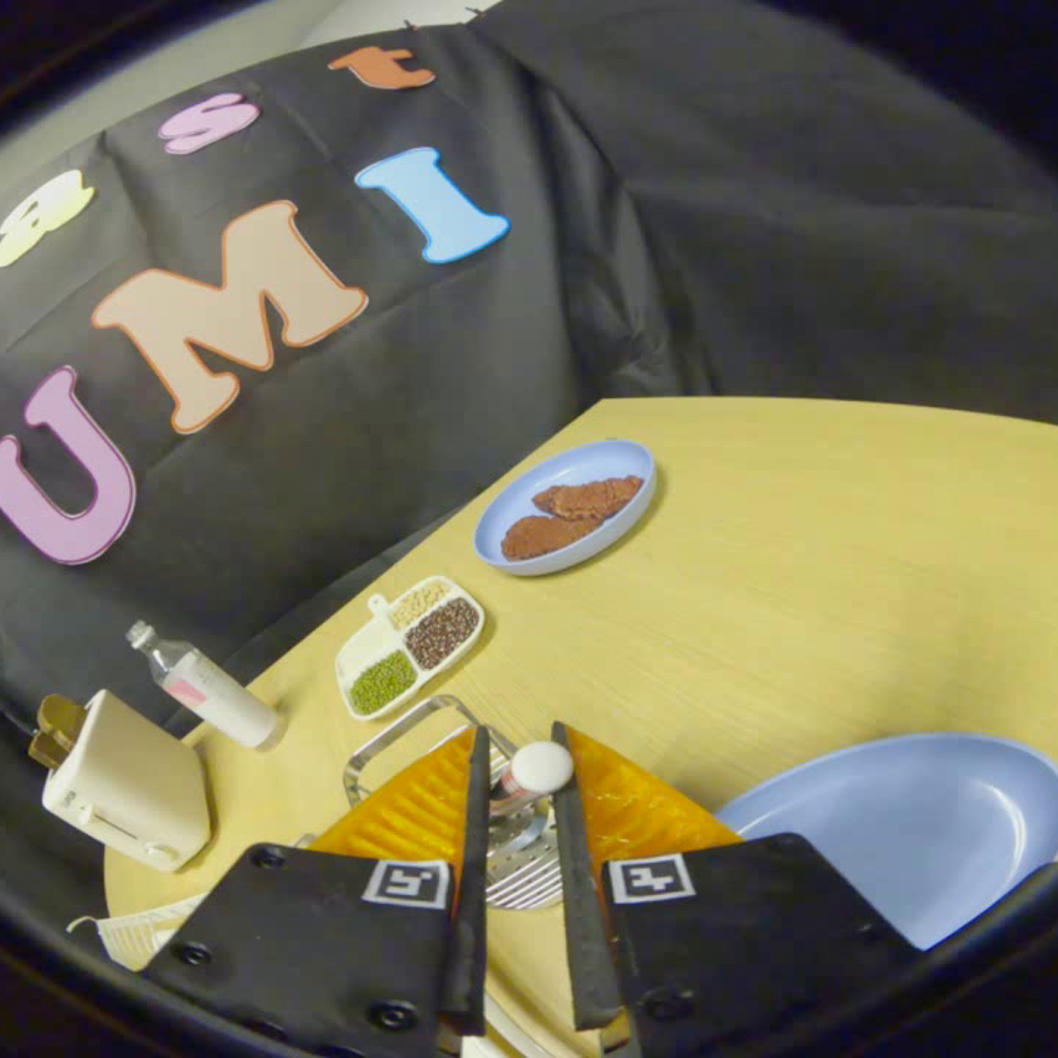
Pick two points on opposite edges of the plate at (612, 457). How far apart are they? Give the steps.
Actual span ~ 21.9 cm
Opposite edges: (478, 553), (654, 465)
Span in pixels = sqrt((654 - 478)**2 + (553 - 465)**2) = 197 px
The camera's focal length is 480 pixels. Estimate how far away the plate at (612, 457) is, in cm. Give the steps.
Distance from the camera = focal length * actual span / span in pixels = 480 * 21.9 / 197 = 53.4 cm
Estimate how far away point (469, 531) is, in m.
0.62
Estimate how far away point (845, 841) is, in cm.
13.6
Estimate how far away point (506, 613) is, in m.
0.44
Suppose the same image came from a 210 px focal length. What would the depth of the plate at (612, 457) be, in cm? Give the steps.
Distance from the camera = focal length * actual span / span in pixels = 210 * 21.9 / 197 = 23.3 cm
